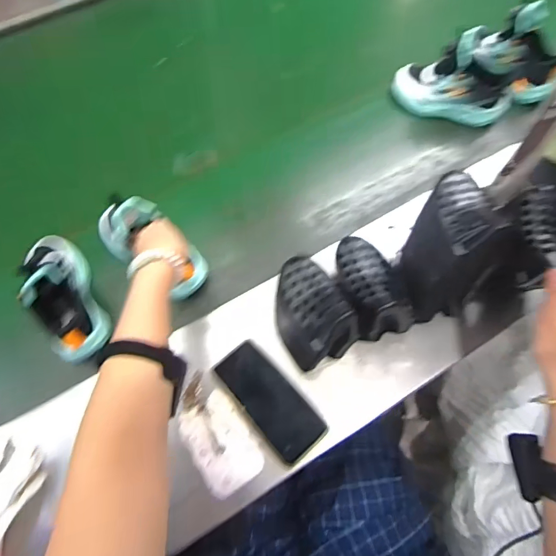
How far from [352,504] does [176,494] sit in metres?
0.240

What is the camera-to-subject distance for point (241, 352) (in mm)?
528

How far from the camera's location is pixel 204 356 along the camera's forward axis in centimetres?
60.3

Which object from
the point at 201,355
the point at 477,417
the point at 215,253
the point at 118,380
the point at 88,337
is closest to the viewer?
the point at 118,380

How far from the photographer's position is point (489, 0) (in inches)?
56.14

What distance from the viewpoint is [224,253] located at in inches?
41.65

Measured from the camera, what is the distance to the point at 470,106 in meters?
0.697

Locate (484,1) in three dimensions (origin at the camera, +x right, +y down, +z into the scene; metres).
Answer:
(0.740, -0.991, 1.428)

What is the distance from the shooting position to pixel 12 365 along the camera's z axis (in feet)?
2.264

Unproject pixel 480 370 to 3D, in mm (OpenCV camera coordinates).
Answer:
(389, 178, 764)

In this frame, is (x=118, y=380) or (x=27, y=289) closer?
(x=118, y=380)

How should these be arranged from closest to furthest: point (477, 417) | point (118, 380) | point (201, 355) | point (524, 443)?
point (118, 380) < point (524, 443) < point (201, 355) < point (477, 417)

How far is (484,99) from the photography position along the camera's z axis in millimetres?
691

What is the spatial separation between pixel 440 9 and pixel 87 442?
174.7 cm

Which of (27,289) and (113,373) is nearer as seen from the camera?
(113,373)

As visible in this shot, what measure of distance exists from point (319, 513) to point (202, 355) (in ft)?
0.904

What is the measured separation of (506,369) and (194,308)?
57.8cm

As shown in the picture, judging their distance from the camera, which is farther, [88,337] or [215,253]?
[215,253]

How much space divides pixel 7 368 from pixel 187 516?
17.00 inches

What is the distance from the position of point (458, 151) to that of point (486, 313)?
32.7 cm

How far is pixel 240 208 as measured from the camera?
1.039m

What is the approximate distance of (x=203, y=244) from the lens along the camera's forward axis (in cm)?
104.7

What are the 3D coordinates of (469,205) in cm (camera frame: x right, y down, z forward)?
(22.2, -8.4, 46.1)
